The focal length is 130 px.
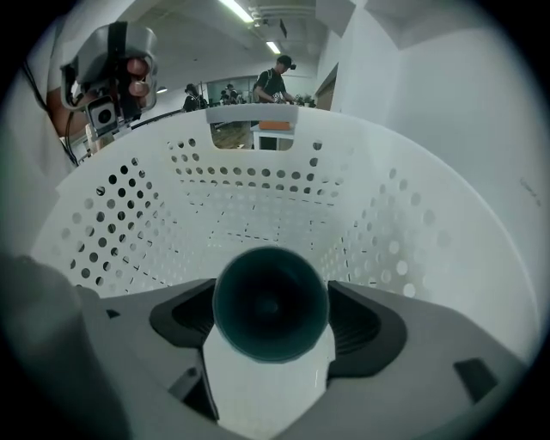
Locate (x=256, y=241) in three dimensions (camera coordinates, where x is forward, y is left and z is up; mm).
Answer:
(235, 34, -48)

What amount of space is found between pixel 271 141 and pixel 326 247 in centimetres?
234.9

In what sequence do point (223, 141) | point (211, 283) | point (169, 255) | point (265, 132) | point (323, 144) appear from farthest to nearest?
point (223, 141), point (265, 132), point (169, 255), point (323, 144), point (211, 283)

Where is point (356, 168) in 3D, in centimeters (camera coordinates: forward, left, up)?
(12.2, -8.8, 5.1)

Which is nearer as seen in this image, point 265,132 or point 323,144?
point 323,144

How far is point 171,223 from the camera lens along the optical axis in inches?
6.42

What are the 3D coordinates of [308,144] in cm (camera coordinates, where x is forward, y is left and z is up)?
(11.4, -3.2, 6.9)

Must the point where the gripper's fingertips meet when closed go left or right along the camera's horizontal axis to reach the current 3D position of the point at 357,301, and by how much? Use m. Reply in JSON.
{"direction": "right", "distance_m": 0.051}

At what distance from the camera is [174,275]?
0.545 feet

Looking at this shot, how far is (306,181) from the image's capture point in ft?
0.467

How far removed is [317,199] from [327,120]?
0.090 metres

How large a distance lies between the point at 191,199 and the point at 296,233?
0.569 feet

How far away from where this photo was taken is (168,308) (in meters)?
0.042

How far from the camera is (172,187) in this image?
153 mm

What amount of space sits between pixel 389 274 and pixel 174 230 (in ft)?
0.865

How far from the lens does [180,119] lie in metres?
0.097

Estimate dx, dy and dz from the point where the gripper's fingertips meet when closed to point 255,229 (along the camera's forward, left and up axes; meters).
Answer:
(0.108, 0.025, 0.030)

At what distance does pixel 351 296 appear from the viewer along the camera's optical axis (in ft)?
0.201

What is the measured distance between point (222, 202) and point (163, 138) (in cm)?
11.2

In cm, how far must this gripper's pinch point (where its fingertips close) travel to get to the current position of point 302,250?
13.9

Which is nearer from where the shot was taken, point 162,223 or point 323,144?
point 323,144

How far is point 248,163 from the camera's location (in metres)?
0.133

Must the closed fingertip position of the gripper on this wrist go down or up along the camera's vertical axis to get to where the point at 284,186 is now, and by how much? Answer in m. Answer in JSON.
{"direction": "up", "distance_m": 0.088}

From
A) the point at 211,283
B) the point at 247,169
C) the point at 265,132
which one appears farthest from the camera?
the point at 265,132

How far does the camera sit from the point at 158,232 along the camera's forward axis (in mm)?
140

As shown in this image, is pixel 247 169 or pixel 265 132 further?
pixel 265 132
